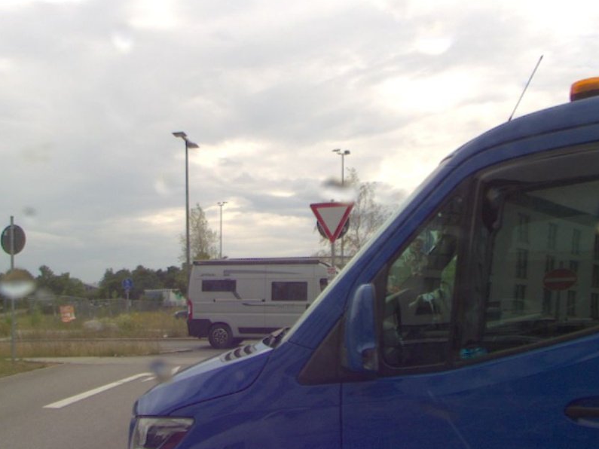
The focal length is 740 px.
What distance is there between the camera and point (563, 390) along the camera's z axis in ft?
8.26

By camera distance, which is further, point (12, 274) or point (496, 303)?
point (12, 274)

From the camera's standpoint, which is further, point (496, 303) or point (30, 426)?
point (30, 426)

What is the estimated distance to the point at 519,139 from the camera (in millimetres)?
2716

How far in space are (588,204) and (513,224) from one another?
24cm

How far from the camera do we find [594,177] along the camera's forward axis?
263 cm

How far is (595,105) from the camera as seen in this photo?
2.70 metres

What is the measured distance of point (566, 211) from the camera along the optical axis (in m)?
2.72

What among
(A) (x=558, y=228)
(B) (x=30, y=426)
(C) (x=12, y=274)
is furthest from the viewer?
(C) (x=12, y=274)

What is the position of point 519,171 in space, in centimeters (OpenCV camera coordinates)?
(75, -17, 270)

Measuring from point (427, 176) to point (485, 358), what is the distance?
0.65 m

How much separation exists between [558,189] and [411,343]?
0.69 metres

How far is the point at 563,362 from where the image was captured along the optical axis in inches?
99.1

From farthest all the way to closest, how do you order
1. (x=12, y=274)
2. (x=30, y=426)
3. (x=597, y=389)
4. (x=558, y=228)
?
(x=12, y=274)
(x=30, y=426)
(x=558, y=228)
(x=597, y=389)

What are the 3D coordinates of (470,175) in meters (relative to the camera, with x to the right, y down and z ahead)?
(0.59, -0.16, 2.74)

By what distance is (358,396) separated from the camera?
269 cm

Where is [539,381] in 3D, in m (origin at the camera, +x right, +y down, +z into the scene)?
(0.79, 0.51, 2.54)

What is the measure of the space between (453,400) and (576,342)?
435 millimetres

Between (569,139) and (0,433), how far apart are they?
6.81 meters

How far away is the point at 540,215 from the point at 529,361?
484 mm

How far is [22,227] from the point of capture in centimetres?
1466

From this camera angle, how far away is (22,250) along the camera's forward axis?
14.6 m

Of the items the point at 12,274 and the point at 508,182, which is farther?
the point at 12,274
